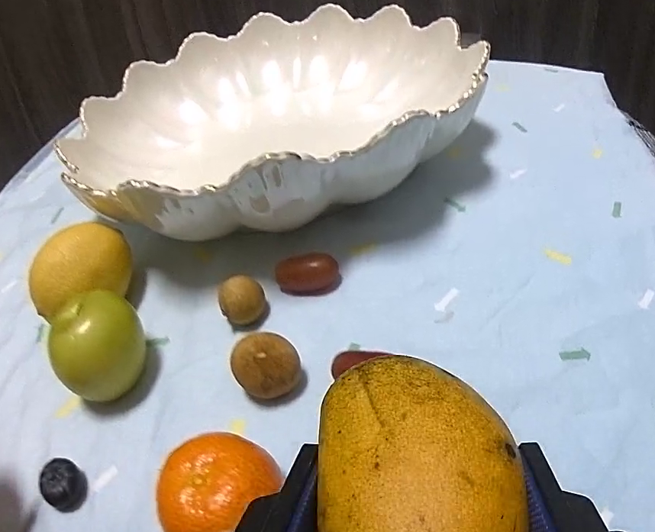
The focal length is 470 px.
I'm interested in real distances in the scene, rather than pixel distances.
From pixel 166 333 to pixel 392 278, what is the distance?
11.3cm

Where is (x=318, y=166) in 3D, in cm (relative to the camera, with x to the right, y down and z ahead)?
(-0.5, -4.2, 19.5)

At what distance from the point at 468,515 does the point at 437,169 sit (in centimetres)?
23.7

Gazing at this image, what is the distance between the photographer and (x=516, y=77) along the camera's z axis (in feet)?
1.235

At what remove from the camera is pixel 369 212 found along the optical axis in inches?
10.28

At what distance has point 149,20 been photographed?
2.375 feet

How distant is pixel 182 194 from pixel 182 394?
8.5cm

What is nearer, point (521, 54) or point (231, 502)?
point (231, 502)

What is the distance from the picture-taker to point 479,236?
23.4 cm

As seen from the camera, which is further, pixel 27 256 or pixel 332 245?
pixel 27 256

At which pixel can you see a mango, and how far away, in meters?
(423, 511), 0.078 meters

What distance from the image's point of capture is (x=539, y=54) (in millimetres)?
639

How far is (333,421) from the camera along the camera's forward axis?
10.6cm

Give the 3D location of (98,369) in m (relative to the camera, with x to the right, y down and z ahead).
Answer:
(-0.096, 0.038, 0.176)

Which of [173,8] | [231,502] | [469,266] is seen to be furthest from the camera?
[173,8]

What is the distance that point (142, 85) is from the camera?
0.350 m

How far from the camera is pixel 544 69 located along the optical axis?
1.231 ft

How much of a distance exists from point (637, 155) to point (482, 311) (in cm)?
18.0
